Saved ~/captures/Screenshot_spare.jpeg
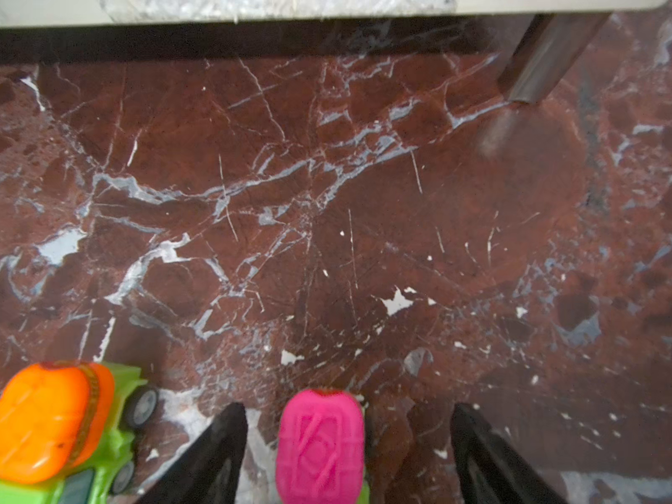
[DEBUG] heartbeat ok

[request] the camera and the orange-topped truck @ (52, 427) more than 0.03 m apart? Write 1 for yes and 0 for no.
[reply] 1
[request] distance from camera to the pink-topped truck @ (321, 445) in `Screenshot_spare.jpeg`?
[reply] 0.080 m
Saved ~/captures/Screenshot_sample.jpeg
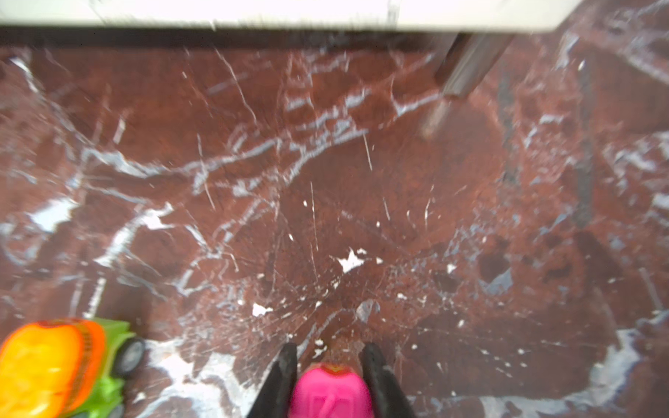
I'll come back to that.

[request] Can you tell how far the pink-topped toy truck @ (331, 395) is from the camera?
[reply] 0.070 m
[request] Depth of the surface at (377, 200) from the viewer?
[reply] 0.138 m
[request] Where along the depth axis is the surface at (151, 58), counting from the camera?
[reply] 0.154 m
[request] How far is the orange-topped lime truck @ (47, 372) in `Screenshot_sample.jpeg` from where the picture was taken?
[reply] 0.079 m
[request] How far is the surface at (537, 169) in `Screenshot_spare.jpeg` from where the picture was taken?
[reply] 0.133 m
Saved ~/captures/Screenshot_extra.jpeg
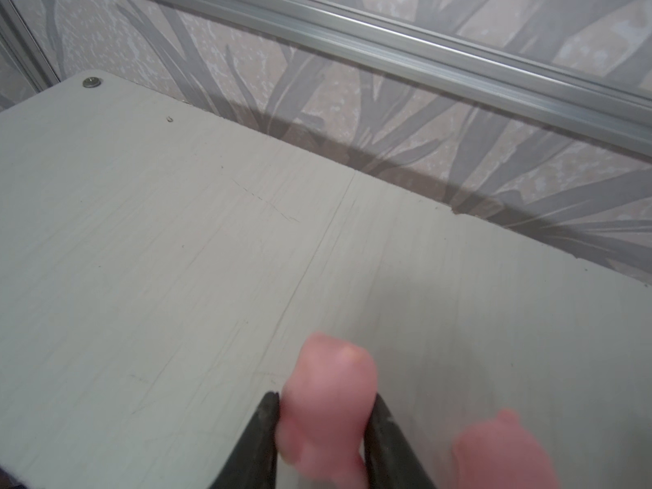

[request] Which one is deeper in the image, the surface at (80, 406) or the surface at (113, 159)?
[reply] The surface at (113, 159)
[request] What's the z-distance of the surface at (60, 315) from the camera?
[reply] 0.119 m
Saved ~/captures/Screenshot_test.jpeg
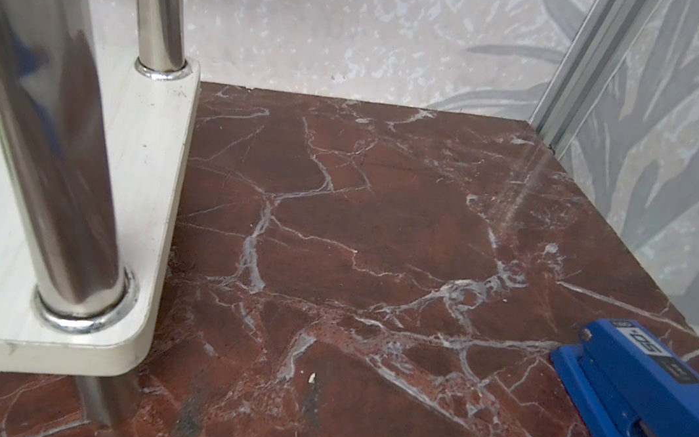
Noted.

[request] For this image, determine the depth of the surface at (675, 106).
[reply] 0.409 m
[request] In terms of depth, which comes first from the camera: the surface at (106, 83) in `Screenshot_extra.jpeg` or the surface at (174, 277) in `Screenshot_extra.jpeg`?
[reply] The surface at (174, 277) in `Screenshot_extra.jpeg`
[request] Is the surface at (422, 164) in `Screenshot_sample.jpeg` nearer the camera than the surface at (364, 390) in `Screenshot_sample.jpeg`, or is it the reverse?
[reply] The surface at (364, 390) in `Screenshot_sample.jpeg`
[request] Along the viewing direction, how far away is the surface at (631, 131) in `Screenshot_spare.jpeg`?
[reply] 0.135 m
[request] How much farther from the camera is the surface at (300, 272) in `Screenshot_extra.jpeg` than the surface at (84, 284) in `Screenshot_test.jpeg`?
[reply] 0.032 m
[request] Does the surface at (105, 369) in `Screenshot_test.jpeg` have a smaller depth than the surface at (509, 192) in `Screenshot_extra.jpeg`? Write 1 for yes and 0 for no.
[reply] 1
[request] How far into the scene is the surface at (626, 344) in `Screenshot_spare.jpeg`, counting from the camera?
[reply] 0.111 m
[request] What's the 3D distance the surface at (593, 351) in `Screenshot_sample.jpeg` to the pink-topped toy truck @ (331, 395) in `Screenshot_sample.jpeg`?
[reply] 0.138 m
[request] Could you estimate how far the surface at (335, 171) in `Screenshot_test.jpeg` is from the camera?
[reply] 0.336 m
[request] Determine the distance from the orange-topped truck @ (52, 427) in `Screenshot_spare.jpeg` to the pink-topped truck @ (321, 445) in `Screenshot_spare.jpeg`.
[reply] 0.078 m
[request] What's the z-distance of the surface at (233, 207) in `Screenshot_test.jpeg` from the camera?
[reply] 0.278 m
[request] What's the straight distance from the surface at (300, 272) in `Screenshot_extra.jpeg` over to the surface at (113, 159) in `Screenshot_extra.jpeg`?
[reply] 0.142 m
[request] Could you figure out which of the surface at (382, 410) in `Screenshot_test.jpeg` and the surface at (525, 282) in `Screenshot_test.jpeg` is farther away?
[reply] The surface at (525, 282) in `Screenshot_test.jpeg`
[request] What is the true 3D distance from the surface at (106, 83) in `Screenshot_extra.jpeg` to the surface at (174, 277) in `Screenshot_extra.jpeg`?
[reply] 0.186 m
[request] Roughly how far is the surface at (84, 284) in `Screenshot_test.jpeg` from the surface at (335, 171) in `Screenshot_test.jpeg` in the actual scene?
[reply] 0.235 m
